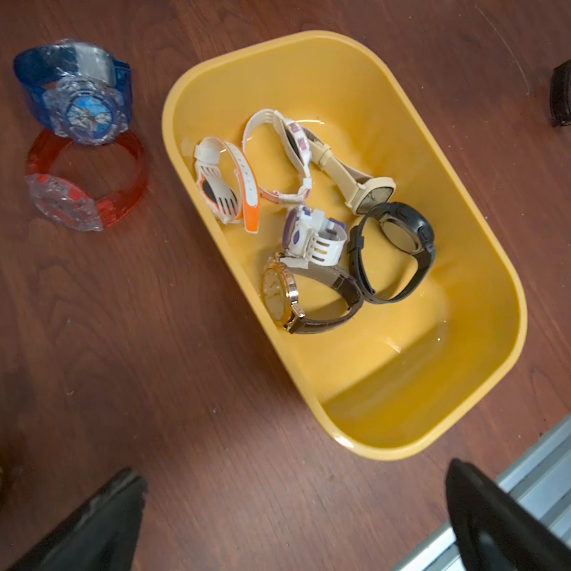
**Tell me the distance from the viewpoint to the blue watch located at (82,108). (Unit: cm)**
Approximately 18.9 centimeters.

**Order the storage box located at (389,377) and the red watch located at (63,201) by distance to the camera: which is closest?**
The red watch, by the look of it.

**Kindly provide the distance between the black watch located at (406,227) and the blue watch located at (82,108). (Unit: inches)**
Around 8.6 inches, point to point.

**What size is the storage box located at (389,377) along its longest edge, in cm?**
It comes to about 24.2 centimeters.

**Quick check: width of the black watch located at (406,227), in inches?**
Close to 2.5 inches.

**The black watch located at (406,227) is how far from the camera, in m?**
It's about 0.232 meters away.

